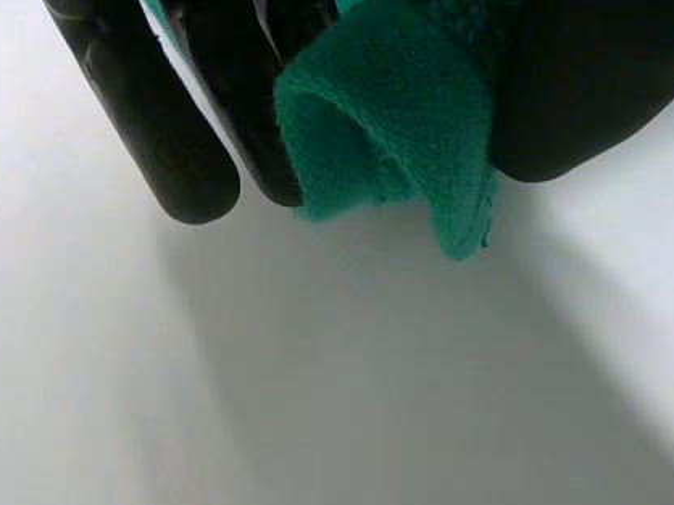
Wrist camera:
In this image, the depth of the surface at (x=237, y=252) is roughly one hundred ninety-three millimetres.
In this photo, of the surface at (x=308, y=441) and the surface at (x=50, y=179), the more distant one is the surface at (x=50, y=179).
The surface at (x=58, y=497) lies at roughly one hundred eighty-five millimetres from the camera.
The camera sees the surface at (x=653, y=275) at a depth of one hundred fifty-one millimetres.
